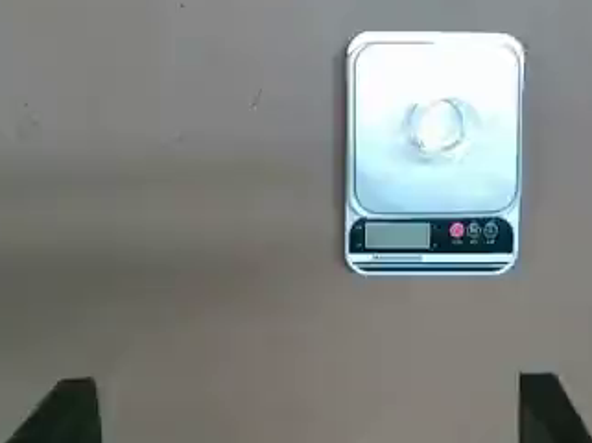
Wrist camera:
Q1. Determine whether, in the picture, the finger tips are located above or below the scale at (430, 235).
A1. In the picture, the finger tips are below the scale at (430, 235).

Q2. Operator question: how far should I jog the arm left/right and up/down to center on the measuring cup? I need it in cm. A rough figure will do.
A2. Right 8 centimetres, up 1 centimetre.

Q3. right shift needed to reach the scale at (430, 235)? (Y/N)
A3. Y.

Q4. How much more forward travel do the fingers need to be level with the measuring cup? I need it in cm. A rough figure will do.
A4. 43 centimetres.

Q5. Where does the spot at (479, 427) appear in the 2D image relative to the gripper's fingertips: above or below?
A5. The spot at (479, 427) appears below the gripper's fingertips in the 2D image.

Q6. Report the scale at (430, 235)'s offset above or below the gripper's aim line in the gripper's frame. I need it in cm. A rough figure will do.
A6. The gripper should go 9 centimetres down.

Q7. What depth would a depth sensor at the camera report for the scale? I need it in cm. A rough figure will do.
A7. 60 centimetres.

